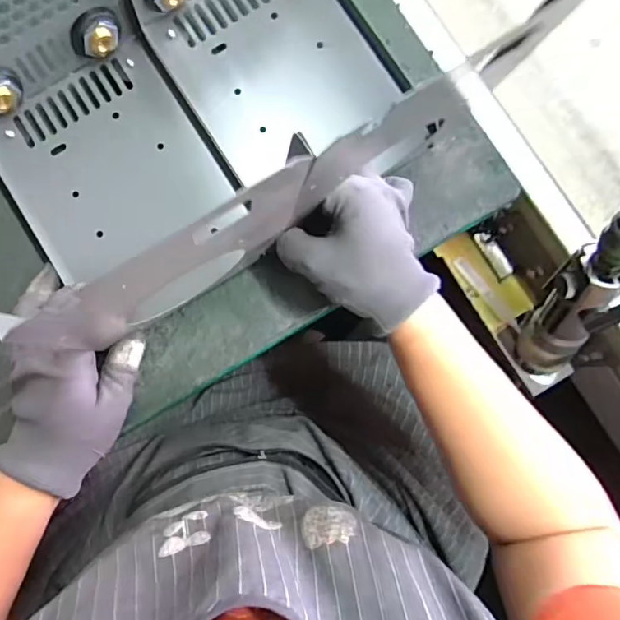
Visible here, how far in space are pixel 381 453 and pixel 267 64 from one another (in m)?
0.36

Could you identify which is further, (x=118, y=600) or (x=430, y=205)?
(x=430, y=205)

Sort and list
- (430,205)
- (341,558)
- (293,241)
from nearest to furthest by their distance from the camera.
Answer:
(341,558), (293,241), (430,205)

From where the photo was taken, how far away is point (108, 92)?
0.39 metres

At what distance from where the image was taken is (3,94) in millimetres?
355

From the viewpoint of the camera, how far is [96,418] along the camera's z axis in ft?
1.05

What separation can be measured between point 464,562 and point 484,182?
33.2 cm

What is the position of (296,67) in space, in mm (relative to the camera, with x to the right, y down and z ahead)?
(-14, -191, 413)

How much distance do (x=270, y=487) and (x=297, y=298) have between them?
0.16 meters

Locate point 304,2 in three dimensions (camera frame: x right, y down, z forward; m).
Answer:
(-0.007, -0.246, 0.421)

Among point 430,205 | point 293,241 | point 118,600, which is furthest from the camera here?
point 430,205

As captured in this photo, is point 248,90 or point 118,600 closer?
point 118,600

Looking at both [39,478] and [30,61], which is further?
[30,61]

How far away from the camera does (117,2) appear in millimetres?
365

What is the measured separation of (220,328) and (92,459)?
0.431 feet

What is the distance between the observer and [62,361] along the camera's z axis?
31.3cm

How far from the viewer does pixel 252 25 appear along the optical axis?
0.42 meters

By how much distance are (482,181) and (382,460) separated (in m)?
0.27

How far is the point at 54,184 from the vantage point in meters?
0.38

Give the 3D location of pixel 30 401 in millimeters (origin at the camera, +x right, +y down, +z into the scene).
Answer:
(-180, 59, 310)

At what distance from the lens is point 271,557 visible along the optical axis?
0.914ft

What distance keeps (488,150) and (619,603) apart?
315mm

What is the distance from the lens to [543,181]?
44.2 cm
